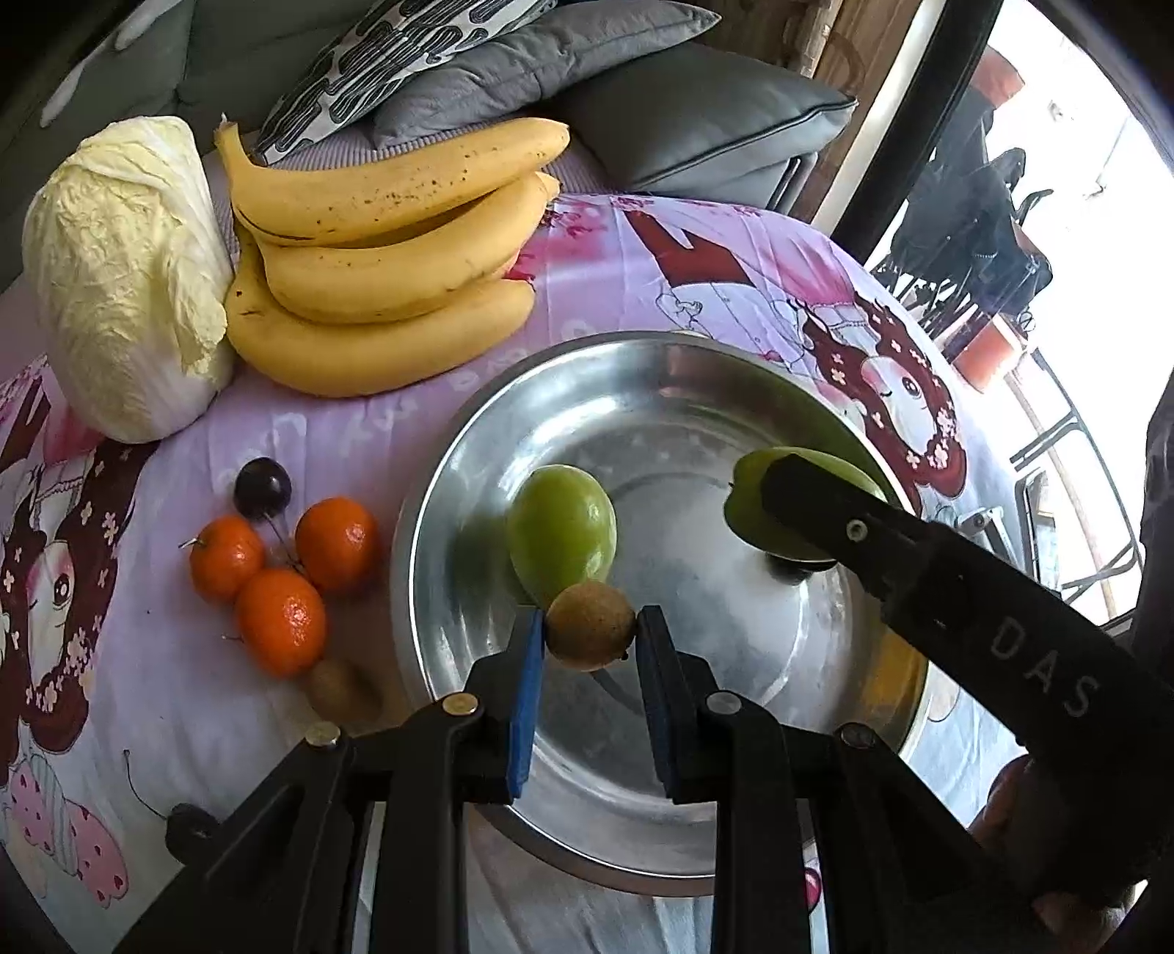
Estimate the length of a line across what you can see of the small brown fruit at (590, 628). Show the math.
True size ≈ 2.4 cm
Opposite edges: (573, 585), (605, 665)
Size in the image = √((605 − 573)² + (665 − 585)²) = 86 px
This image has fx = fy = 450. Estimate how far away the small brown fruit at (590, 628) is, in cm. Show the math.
Distance from the camera = focal length × true size / size in the image = 450 × 2.4 / 86 = 12.6 cm
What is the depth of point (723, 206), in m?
0.38
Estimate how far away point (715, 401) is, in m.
0.22
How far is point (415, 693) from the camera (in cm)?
12.1
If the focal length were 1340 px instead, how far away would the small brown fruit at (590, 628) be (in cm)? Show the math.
Distance from the camera = focal length × true size / size in the image = 1340 × 2.4 / 86 = 37.4 cm
